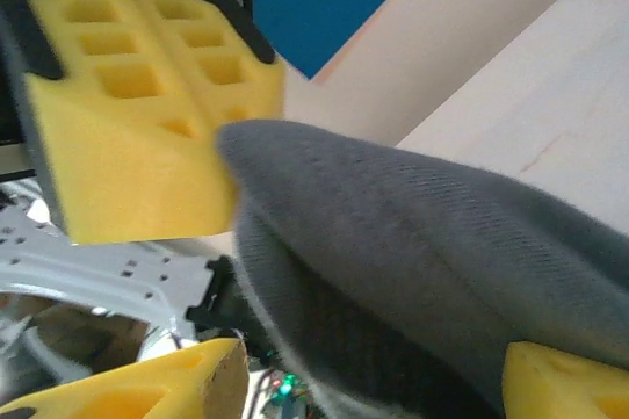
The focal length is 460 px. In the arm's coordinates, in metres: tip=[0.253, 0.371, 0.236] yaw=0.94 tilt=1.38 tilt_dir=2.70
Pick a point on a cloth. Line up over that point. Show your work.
Cloth: at (396, 268)
Where the gripper would land: (375, 361)
Offset right in the image ≈ 0.020 m
Offset up in the image ≈ 0.005 m
Image right, in the arm's axes = (cos(yaw), sin(yaw)) = (cos(0.94), sin(0.94)) = (0.590, 0.808)
Image up, in the arm's axes = (-sin(yaw), cos(yaw)) = (-0.808, 0.590)
Move = offset right * image right + offset up * image up = 0.020 * (0.590, 0.808) + 0.005 * (-0.808, 0.590) = (0.008, 0.019) m
Target = tip + move = (0.253, 0.371) + (0.008, 0.019) = (0.261, 0.390) m
Length of the move = sqrt(0.008^2 + 0.019^2) = 0.021 m
Lined up before moving (within 0.02 m)? 0.021 >= 0.02, so no
